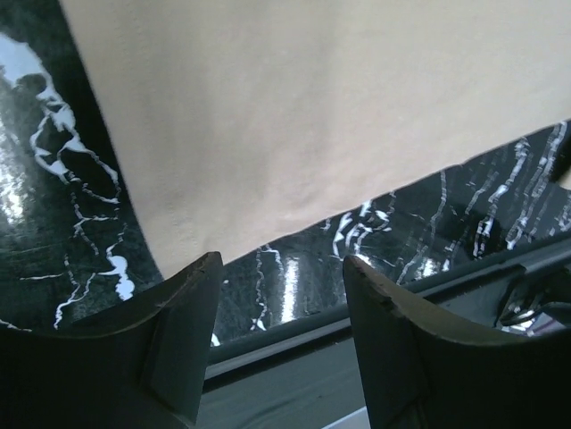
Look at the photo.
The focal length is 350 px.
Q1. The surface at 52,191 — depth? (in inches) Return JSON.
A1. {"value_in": 5.7}

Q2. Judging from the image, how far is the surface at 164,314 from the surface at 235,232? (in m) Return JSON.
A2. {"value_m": 0.117}

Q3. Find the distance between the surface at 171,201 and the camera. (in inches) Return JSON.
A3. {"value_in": 6.8}

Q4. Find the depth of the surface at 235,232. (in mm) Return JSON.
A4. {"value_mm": 200}

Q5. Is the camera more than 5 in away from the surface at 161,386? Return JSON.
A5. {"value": false}

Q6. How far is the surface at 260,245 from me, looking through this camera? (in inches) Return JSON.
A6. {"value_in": 8.4}

